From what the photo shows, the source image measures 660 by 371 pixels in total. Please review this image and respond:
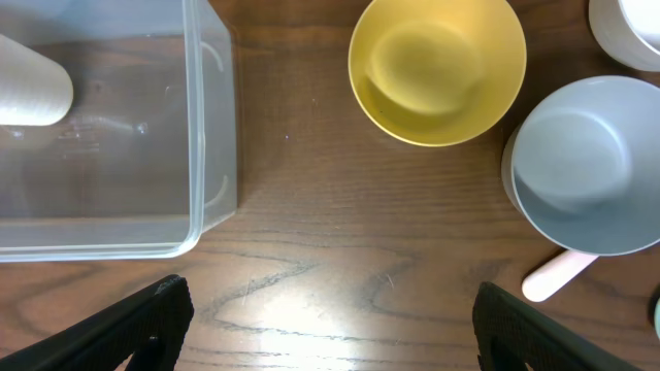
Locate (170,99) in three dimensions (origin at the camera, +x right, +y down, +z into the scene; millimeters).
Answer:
(-135, -73, 288)

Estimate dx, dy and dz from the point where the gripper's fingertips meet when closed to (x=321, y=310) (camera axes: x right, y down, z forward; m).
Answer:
(-0.005, 0.073, 0.189)

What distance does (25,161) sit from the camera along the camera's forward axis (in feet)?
0.989

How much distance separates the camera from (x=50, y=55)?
29.6 centimetres

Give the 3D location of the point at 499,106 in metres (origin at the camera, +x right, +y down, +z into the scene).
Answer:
(0.118, -0.053, 0.228)

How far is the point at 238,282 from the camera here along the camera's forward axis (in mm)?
289

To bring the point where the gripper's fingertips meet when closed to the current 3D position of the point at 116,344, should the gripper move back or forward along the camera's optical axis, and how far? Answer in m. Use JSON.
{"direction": "back", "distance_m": 0.030}

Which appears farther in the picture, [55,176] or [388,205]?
[55,176]

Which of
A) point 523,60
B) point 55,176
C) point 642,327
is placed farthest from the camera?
point 55,176

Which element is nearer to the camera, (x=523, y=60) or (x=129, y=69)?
(x=523, y=60)

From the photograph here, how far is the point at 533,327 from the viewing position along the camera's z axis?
0.224 ft

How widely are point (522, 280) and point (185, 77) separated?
328 mm

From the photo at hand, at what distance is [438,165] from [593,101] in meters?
0.118

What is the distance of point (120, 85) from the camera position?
291 millimetres

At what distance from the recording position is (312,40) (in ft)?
0.909

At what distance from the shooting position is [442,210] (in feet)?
0.895

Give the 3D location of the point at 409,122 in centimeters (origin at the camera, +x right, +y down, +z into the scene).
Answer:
(6.7, -5.0, 26.9)

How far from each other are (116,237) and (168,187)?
6.8 centimetres

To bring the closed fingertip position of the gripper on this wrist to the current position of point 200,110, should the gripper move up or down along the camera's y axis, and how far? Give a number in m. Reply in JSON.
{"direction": "up", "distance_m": 0.077}

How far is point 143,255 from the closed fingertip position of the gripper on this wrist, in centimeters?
14.5

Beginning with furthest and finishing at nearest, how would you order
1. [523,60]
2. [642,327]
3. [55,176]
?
1. [55,176]
2. [642,327]
3. [523,60]

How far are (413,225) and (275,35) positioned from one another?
7.67 inches

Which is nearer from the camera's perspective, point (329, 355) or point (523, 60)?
point (523, 60)

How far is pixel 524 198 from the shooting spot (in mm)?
261

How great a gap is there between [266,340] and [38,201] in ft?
0.796

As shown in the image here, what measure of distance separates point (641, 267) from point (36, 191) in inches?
20.37

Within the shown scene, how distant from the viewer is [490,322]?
8.6 cm
